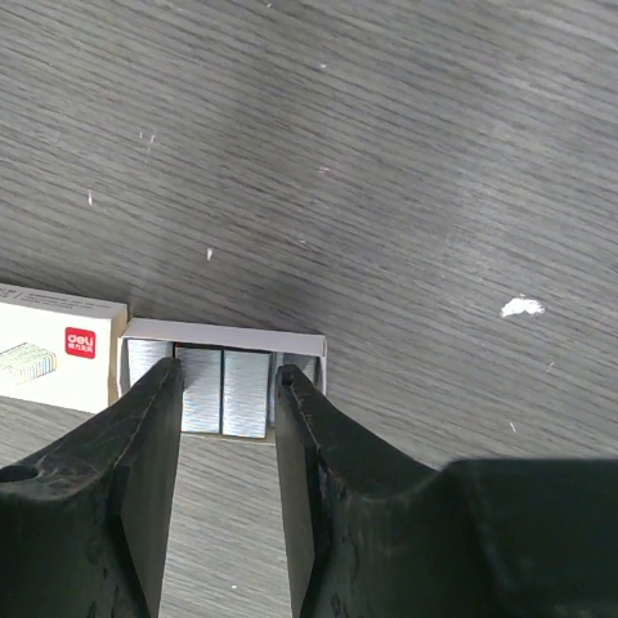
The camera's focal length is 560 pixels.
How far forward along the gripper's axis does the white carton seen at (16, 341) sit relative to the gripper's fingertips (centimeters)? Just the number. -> 0.7
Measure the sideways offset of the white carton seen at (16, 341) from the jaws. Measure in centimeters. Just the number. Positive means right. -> -5.7
